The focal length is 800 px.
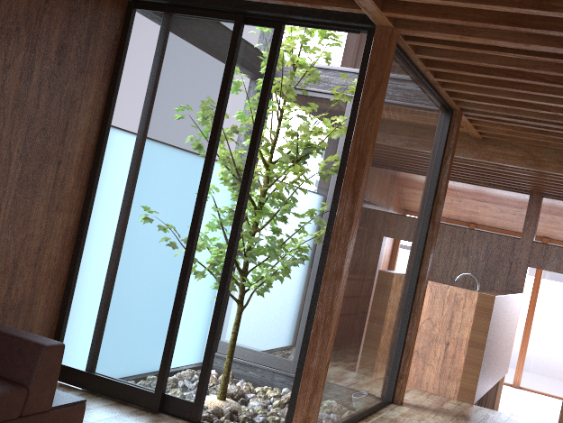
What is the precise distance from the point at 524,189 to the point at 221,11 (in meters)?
5.53

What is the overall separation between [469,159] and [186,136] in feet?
11.7

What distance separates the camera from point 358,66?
6.43m

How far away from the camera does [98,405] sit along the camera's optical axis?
4426 mm

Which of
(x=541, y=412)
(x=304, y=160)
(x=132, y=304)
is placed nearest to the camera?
(x=132, y=304)

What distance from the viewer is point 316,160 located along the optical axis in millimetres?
6493

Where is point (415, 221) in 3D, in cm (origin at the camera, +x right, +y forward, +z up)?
(97, 575, -7)

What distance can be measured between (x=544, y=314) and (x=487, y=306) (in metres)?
4.70

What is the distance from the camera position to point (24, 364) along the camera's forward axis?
3.44m

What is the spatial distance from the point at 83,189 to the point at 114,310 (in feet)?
2.40

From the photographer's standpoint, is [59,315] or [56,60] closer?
[56,60]

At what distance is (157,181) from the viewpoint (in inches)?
182

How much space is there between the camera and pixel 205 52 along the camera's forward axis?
15.0ft

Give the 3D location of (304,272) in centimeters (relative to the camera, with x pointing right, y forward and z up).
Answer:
(18, 645, -49)

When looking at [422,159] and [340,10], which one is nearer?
[340,10]

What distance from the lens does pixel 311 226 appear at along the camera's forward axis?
646 centimetres

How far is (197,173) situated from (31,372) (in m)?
1.53

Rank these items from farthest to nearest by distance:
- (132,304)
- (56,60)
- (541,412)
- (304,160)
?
(541,412) > (304,160) > (132,304) > (56,60)

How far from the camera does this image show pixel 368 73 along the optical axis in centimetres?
416

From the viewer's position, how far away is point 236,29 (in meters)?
4.50

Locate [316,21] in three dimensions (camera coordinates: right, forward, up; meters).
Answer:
(0.19, 4.35, 1.04)

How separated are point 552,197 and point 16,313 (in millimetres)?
6409

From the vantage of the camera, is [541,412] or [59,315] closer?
[59,315]
